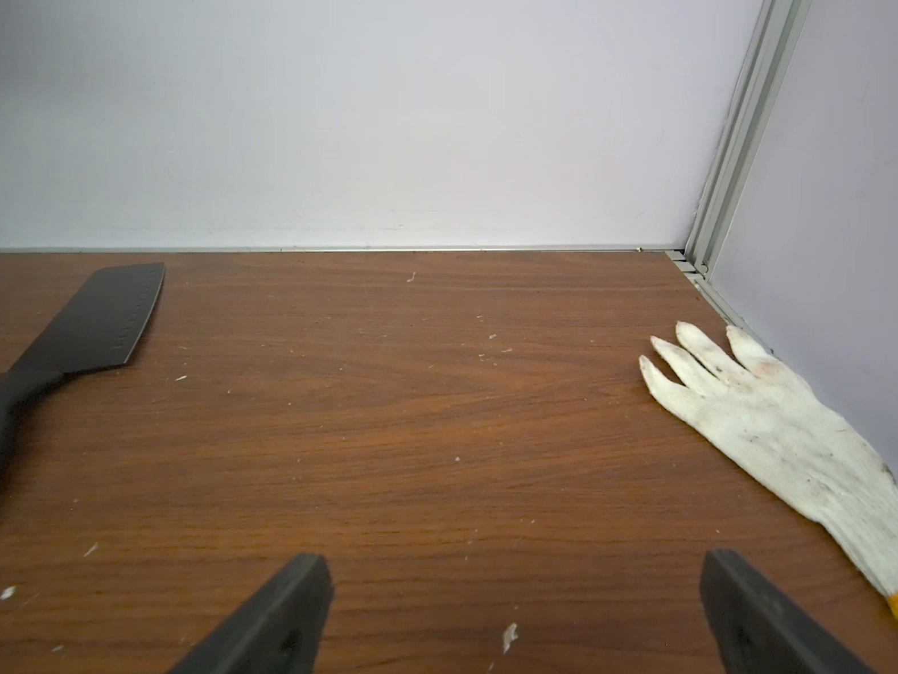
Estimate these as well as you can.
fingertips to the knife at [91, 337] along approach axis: 0.22 meters.
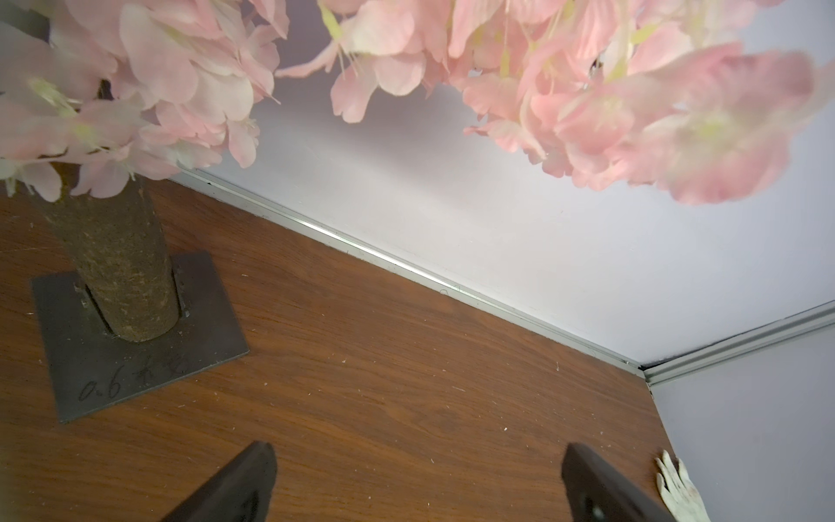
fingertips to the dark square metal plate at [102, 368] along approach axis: 0.14 meters.
